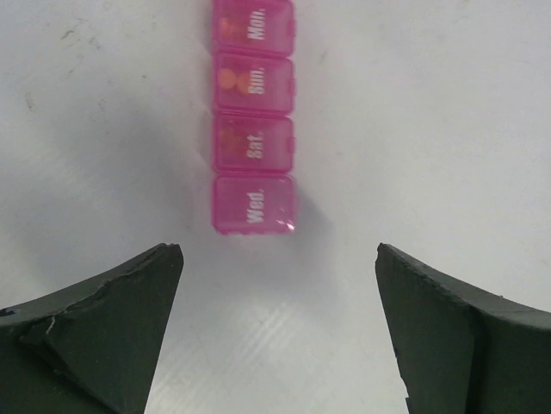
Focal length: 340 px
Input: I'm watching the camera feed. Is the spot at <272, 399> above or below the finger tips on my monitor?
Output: The spot at <272, 399> appears below the finger tips in the shot.
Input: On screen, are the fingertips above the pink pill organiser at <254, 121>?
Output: No.
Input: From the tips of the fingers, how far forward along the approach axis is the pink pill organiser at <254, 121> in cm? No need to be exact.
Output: 5 cm in the pointing direction.
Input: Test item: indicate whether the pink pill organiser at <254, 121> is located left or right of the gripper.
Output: From what I can see, left.
